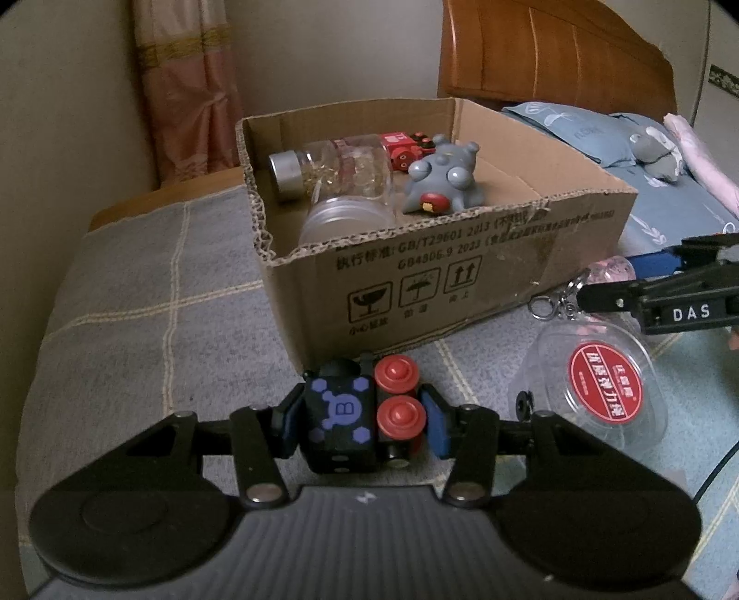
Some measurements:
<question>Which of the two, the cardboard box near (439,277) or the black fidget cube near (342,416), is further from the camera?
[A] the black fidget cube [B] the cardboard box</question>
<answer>[B]</answer>
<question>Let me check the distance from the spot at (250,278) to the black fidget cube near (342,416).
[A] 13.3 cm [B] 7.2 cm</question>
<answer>[A]</answer>
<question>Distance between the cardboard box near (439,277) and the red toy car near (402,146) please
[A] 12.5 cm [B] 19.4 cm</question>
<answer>[B]</answer>
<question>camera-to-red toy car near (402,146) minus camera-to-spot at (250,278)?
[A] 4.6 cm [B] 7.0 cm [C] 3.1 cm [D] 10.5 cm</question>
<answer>[B]</answer>
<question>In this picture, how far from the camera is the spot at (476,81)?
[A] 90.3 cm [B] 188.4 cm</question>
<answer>[A]</answer>
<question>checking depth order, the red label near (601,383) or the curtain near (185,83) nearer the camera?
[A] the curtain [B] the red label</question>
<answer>[B]</answer>
